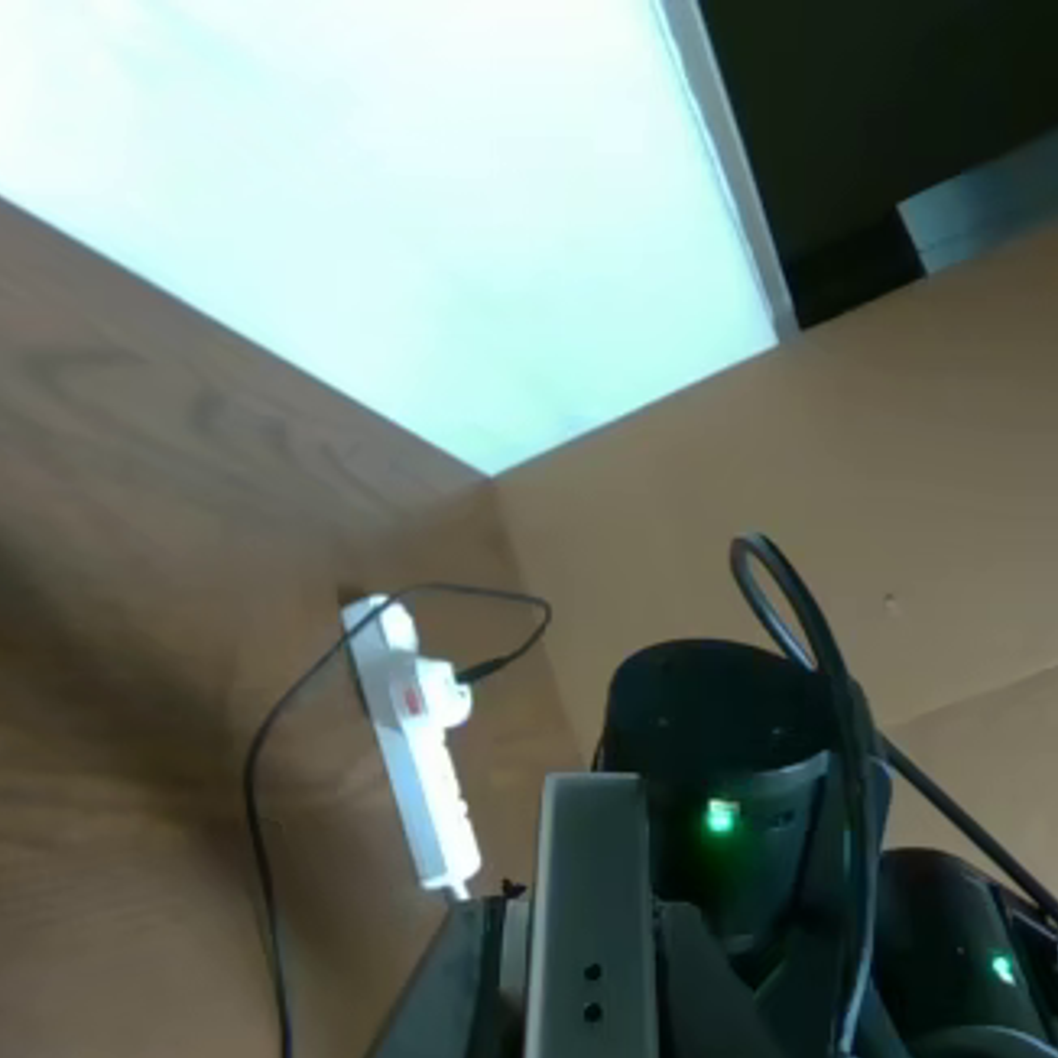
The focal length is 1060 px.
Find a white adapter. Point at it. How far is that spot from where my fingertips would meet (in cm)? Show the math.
Where the fingertips would meet: at (594, 960), depth ~ 9.5 cm
White adapter: at (420, 702), depth ~ 72.4 cm
Forward = object depth - fingertip depth = 72.4 - 9.5 = 62.9 cm
Right of the fingertips ~ -12.6 cm
Down from the fingertips ~ 4.6 cm
Total distance = sqrt(forward**2 + right**2 + down**2) = sqrt(62.9**2 + (-12.6)**2 + 4.6**2) = 64.3 cm
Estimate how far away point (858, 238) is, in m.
1.034
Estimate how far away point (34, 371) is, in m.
0.539
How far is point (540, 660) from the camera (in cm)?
114.4
